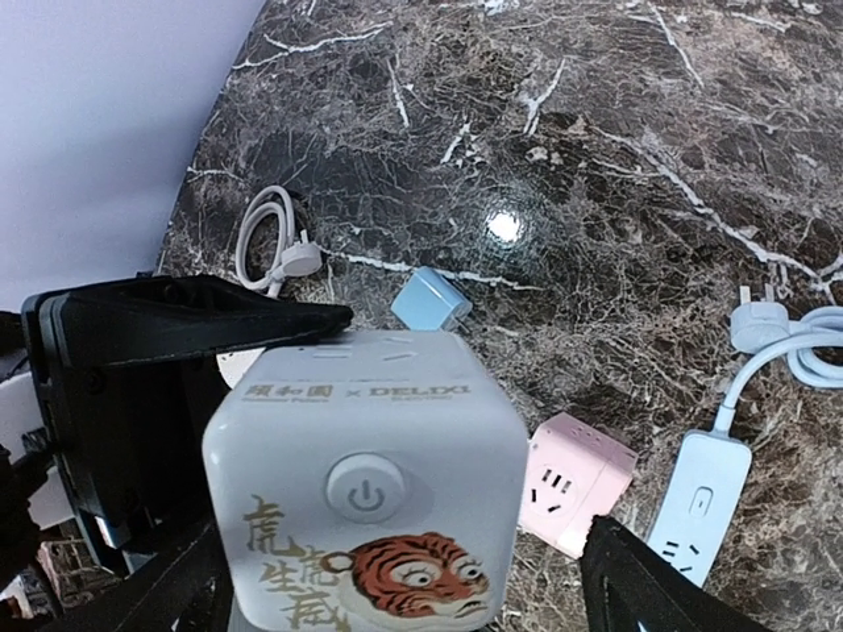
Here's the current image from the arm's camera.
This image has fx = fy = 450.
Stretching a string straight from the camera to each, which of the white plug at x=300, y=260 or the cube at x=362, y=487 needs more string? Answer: the white plug
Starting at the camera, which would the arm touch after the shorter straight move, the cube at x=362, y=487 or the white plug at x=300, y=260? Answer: the cube
